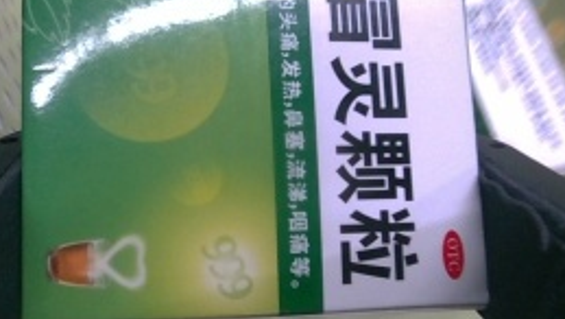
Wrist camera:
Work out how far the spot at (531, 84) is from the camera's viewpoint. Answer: 145 mm
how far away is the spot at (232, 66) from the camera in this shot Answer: 89 mm
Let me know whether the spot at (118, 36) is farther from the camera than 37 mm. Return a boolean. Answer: True
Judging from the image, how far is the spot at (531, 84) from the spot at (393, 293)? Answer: 89 mm
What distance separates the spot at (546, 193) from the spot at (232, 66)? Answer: 56 mm
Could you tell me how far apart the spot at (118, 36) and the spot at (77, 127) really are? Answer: 19 mm
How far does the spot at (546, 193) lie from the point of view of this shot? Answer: 81 mm
